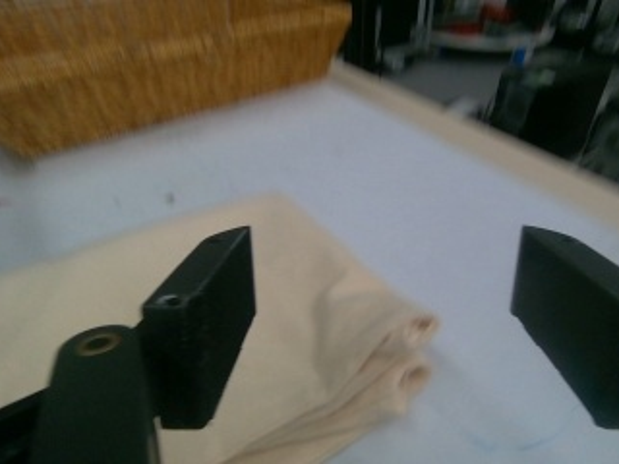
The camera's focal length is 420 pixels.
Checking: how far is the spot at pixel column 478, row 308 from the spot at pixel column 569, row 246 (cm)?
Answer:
The actual distance between the spot at pixel column 478, row 308 and the spot at pixel column 569, row 246 is close to 16.6 cm.
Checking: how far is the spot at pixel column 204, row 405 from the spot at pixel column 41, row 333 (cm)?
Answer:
The actual distance between the spot at pixel column 204, row 405 and the spot at pixel column 41, row 333 is close to 21.9 cm.
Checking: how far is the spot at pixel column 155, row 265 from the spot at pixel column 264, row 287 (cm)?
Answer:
The actual distance between the spot at pixel column 155, row 265 and the spot at pixel column 264, row 287 is close to 7.7 cm.
